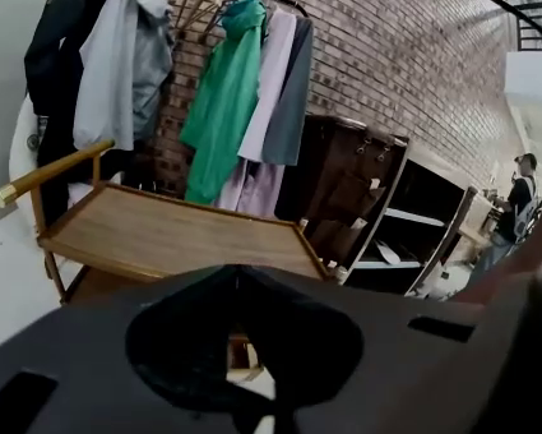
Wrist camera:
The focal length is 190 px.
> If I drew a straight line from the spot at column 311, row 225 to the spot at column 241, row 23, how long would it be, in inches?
Approx. 29.8 inches.
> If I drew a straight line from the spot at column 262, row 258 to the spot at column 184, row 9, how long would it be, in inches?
Approx. 46.2 inches.
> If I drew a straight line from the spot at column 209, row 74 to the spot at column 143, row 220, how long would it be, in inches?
Approx. 28.0 inches.
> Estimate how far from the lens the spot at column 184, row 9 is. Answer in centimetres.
Approx. 54.3 centimetres.
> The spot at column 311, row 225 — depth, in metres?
Approx. 0.771 metres.
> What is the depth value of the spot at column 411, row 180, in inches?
Approx. 52.4 inches.
